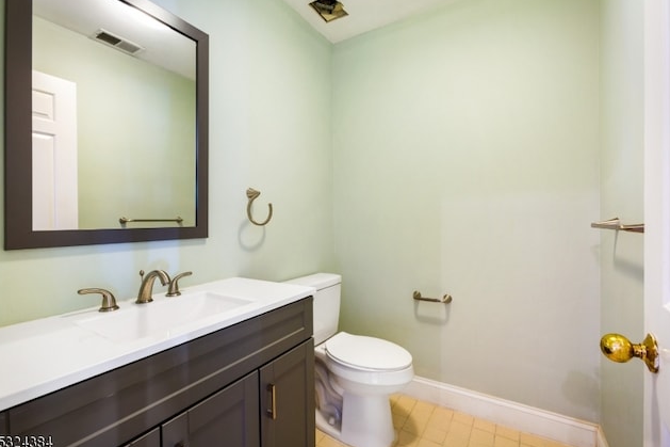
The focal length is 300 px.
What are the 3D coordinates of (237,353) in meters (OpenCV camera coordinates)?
(-0.31, 0.41, 0.95)

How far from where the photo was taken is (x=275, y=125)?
1.77m

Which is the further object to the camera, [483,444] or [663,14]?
[483,444]

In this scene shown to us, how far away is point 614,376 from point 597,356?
306 mm

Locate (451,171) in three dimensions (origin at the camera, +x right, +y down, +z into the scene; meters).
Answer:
(0.70, -0.31, 1.83)

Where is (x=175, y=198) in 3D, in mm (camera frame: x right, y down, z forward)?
(-689, -106, 1304)

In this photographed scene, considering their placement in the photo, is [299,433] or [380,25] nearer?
[299,433]

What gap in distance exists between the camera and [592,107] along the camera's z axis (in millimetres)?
1487

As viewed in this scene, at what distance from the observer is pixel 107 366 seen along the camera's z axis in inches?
25.5

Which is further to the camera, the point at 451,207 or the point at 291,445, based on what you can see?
the point at 451,207

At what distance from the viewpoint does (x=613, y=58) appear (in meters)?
1.26

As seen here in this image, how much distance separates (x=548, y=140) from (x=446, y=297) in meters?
1.01

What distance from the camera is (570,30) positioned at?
5.01ft

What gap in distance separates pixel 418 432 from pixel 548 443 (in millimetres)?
661

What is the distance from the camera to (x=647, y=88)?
57 cm

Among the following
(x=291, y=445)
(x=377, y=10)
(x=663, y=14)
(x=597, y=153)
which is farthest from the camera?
(x=377, y=10)

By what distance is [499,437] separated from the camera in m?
1.62

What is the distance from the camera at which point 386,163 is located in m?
2.04

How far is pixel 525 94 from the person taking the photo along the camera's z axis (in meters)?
1.63

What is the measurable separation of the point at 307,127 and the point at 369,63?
0.63 meters

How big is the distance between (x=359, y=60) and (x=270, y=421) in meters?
2.17

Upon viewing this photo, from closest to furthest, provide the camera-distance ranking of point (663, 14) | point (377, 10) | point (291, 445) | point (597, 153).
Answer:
point (663, 14) < point (291, 445) < point (597, 153) < point (377, 10)

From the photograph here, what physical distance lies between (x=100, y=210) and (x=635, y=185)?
1836 millimetres
